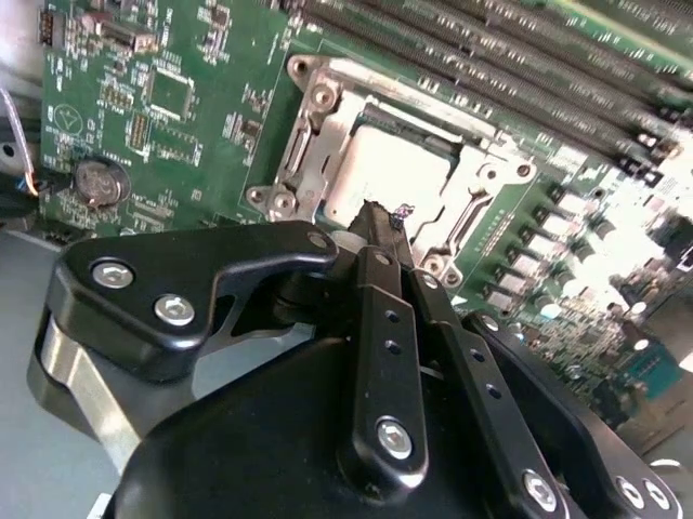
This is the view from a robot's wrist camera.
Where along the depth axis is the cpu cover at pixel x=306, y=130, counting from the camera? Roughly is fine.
16 cm

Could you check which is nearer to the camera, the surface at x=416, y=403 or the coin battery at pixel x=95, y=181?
The surface at x=416, y=403

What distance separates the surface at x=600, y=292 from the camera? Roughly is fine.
19 cm

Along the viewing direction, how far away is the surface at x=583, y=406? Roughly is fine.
10 cm

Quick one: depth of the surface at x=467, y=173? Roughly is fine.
16 cm

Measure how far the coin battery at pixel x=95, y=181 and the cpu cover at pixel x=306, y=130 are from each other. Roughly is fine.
10 cm

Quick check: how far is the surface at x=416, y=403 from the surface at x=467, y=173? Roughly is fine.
11 cm

